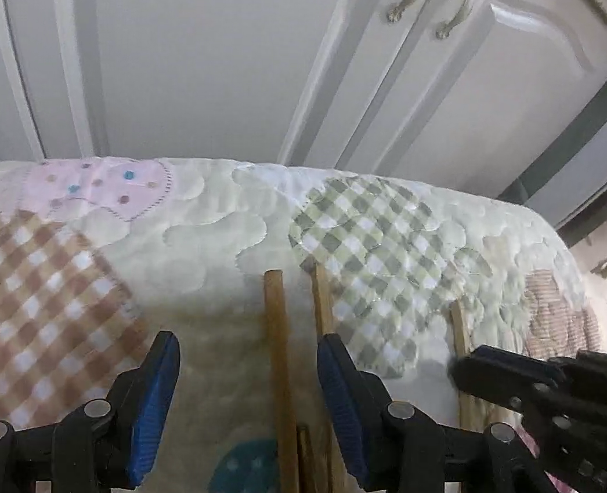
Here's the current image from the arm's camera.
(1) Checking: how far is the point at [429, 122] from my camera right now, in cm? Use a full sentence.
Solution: Relative to the camera, the point at [429, 122] sits at a depth of 51.2 cm.
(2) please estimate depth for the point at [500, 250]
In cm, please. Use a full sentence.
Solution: The point at [500, 250] has a depth from the camera of 22.5 cm.
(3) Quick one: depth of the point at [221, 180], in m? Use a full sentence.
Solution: The depth of the point at [221, 180] is 0.178 m.
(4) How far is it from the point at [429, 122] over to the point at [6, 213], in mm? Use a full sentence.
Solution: The vector from the point at [429, 122] to the point at [6, 213] has a length of 543 mm.
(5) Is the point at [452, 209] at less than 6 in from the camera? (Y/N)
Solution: N
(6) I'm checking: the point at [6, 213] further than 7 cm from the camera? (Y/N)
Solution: Y
